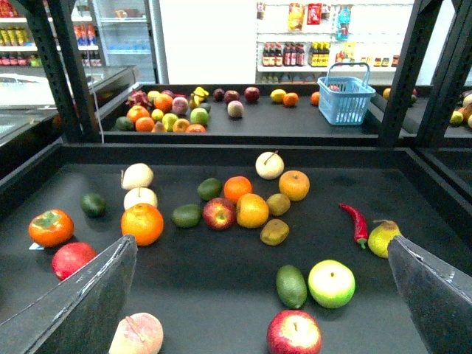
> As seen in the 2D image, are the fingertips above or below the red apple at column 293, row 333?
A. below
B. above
B
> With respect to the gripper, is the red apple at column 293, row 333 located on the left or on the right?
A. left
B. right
B
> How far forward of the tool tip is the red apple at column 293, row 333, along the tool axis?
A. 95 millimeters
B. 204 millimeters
B
